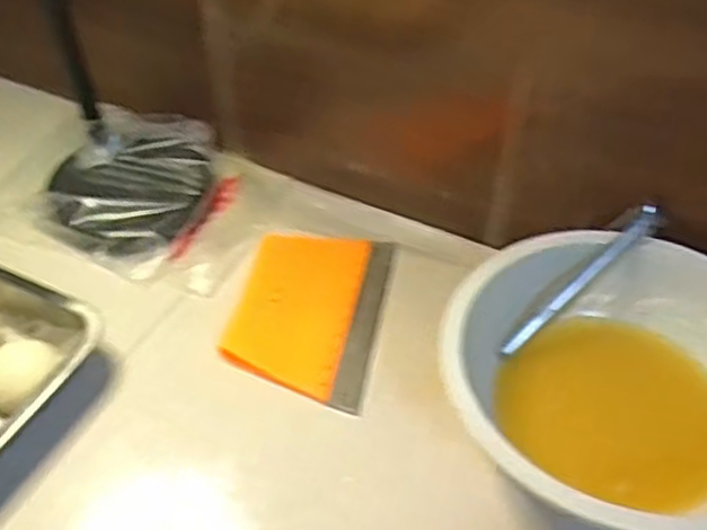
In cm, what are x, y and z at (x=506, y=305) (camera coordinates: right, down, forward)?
(12.1, 3.2, 62.1)

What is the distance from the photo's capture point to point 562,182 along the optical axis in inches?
26.51

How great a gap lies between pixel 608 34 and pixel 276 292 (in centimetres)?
34.9

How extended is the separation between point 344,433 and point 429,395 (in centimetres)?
7.8

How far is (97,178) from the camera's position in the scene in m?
0.83

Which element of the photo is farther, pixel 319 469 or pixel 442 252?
pixel 442 252

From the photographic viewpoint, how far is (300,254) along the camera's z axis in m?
0.75

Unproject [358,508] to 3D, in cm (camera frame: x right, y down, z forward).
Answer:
(0.3, 18.0, 58.2)

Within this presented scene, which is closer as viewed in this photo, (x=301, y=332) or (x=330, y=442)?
(x=330, y=442)

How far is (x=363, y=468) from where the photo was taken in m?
0.61

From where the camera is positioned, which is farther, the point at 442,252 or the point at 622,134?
the point at 442,252

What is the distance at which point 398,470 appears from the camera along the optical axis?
1.967 ft

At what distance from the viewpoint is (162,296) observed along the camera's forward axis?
2.362 ft

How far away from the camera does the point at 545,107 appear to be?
652mm

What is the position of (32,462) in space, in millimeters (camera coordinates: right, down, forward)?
(-249, 154, 605)

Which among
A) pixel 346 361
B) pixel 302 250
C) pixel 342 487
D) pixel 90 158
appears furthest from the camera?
pixel 90 158

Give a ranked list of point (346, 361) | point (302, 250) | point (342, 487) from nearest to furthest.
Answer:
point (342, 487) < point (346, 361) < point (302, 250)

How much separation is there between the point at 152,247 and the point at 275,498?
0.961 ft

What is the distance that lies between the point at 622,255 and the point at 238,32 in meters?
0.43

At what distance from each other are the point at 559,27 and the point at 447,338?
0.26 m

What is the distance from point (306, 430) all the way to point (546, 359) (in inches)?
7.79

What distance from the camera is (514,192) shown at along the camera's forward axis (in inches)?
27.84

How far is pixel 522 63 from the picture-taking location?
0.64m
